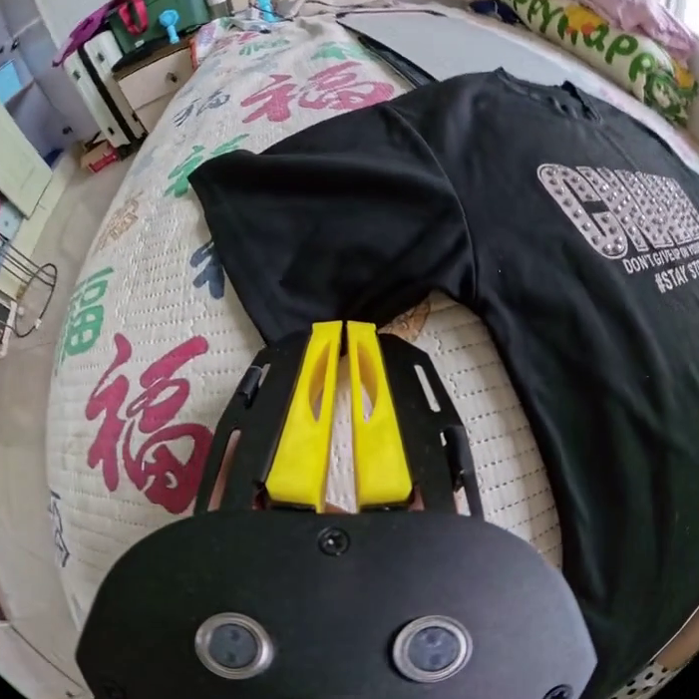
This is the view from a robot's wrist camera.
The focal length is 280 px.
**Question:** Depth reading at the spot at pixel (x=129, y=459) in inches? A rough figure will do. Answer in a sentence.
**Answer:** It's about 6 inches away.

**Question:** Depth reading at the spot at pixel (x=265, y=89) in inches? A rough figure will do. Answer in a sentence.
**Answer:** It's about 13 inches away.

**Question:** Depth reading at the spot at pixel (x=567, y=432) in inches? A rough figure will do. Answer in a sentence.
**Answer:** It's about 6 inches away.

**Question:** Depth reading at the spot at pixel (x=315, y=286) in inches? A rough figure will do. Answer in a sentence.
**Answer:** It's about 7 inches away.

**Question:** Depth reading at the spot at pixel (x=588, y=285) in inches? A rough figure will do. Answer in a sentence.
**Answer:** It's about 6 inches away.

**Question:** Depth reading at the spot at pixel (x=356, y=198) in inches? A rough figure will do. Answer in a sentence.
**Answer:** It's about 8 inches away.

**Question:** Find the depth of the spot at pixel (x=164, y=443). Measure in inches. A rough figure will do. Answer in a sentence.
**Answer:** The spot at pixel (x=164, y=443) sits about 6 inches away.

